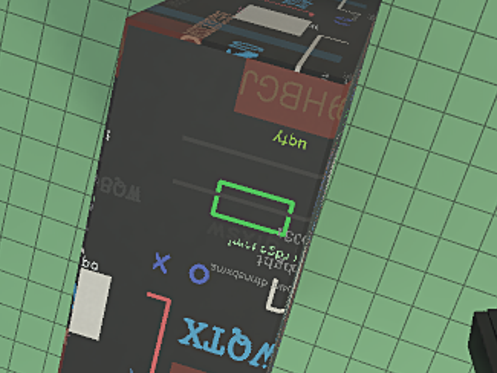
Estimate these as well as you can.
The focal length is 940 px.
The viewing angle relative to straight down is 20°.
